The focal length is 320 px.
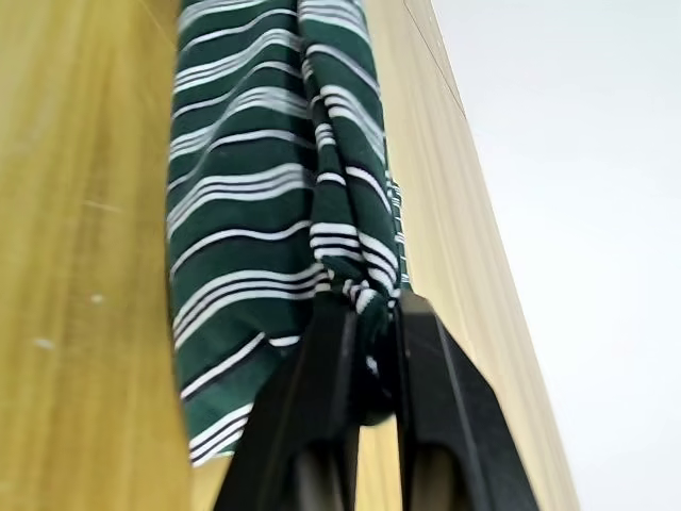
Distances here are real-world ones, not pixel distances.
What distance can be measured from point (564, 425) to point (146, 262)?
72.5 centimetres

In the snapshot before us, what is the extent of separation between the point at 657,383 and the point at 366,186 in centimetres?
68.7

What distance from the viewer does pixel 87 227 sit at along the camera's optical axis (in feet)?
0.378

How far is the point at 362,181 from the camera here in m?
0.098

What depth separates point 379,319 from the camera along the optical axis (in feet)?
0.255

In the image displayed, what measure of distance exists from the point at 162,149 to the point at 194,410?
11.0cm

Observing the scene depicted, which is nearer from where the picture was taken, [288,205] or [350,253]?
[350,253]

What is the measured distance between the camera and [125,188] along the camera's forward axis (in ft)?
0.418

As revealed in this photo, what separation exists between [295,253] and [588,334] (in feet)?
2.167

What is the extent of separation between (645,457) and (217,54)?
775 mm

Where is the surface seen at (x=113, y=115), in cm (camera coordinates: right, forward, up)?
(-9.5, 13.2, 6.5)

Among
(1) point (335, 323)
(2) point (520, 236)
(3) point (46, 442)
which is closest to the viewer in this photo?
(1) point (335, 323)

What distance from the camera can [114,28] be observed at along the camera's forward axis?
0.469 feet

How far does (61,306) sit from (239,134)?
0.085 meters

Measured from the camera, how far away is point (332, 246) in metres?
0.089

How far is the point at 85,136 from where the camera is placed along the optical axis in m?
0.122

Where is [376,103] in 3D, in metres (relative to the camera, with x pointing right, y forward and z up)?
(0.012, 0.124, 0.065)

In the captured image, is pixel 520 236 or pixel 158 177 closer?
pixel 158 177

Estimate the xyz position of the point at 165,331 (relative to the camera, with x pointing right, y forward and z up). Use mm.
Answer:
(-69, 124, -22)

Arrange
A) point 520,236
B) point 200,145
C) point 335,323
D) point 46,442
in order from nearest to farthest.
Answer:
point 335,323
point 46,442
point 200,145
point 520,236

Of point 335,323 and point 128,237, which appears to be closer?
point 335,323

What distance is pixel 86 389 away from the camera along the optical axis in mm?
104

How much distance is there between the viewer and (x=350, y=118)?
4.31 inches
